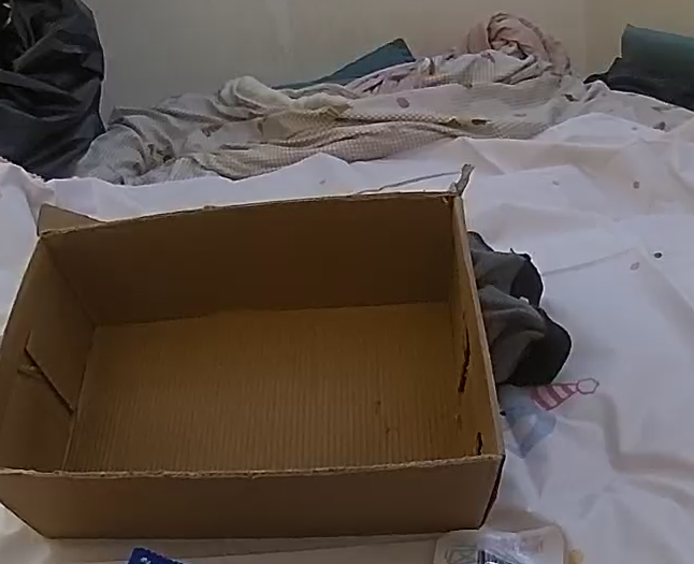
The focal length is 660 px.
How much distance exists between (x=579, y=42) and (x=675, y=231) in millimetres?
1450

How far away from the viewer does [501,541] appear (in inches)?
13.22

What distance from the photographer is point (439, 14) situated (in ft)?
6.086

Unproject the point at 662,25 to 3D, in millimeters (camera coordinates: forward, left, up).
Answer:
(1563, -834, 739)

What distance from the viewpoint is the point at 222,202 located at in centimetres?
96.1

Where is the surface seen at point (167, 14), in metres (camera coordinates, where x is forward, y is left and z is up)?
(1.752, 0.496, 0.790)

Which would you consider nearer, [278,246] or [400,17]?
[278,246]

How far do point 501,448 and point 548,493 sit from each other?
0.325ft

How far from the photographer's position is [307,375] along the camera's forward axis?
44.1 cm

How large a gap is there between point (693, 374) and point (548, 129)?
2.479 ft

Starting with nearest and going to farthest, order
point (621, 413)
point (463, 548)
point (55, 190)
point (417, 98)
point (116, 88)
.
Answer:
1. point (463, 548)
2. point (621, 413)
3. point (55, 190)
4. point (417, 98)
5. point (116, 88)

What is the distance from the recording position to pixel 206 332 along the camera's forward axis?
476 mm

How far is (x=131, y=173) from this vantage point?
1233 mm

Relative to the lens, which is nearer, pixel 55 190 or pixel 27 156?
pixel 55 190

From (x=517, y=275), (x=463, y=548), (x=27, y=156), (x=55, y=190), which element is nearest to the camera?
(x=463, y=548)

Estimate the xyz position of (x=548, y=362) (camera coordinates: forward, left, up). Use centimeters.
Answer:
(45.9, -14.5, -5.4)

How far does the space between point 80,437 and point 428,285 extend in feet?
0.872

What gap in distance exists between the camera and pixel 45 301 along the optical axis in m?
0.419

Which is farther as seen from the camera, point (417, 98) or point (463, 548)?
point (417, 98)

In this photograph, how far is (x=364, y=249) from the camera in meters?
0.440

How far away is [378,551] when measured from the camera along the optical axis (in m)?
0.338

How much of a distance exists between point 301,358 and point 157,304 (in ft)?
0.385

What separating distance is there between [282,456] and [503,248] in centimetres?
37.5
